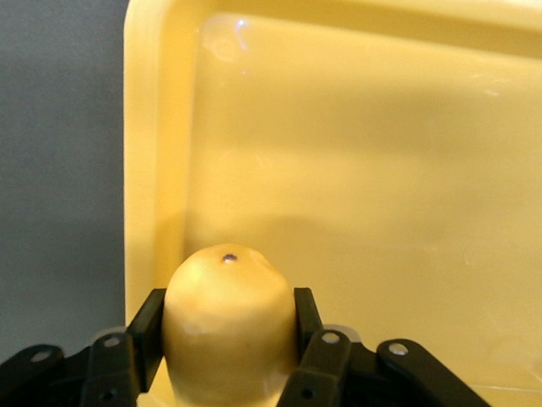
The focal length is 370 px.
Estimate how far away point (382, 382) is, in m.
0.102
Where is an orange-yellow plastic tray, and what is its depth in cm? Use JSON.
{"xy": [344, 116], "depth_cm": 18.1}
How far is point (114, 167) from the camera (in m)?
0.194
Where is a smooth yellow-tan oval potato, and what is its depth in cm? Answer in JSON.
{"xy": [228, 322], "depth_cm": 12.4}
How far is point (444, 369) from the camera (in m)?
0.098
